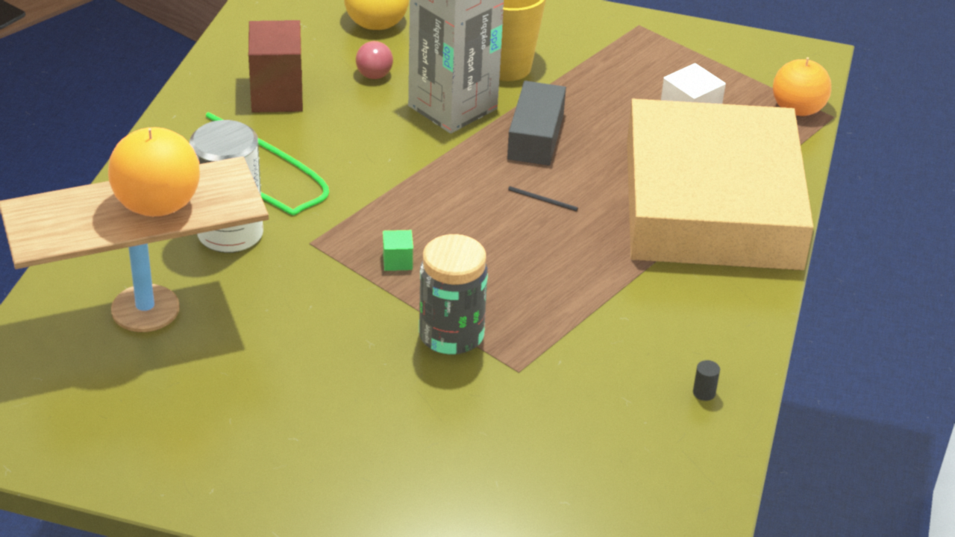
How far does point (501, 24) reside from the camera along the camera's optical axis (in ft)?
6.08

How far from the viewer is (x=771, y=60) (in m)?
2.02

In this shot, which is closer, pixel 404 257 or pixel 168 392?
pixel 168 392

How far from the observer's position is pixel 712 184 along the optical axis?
1.74m

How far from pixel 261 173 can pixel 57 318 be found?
0.959 ft

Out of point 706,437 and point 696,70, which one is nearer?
point 706,437

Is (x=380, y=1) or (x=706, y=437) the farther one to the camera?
(x=380, y=1)

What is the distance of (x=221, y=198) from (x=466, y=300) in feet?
0.80

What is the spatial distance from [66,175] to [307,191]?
1289mm

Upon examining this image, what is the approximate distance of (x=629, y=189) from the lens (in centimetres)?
181.1

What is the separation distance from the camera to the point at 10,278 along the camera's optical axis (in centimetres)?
276.5

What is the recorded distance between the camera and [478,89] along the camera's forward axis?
1.88 metres

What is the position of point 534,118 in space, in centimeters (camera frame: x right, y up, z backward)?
(6.1, 16.2, -185.0)

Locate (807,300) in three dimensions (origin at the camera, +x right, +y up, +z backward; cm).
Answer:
(53.8, -5.3, -279.9)

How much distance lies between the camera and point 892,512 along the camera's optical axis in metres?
2.46

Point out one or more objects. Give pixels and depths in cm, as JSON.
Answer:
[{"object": "cap", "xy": [706, 380], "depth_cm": 157.2}]

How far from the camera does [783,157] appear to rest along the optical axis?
1.78 metres

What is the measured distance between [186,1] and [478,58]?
5.010 feet
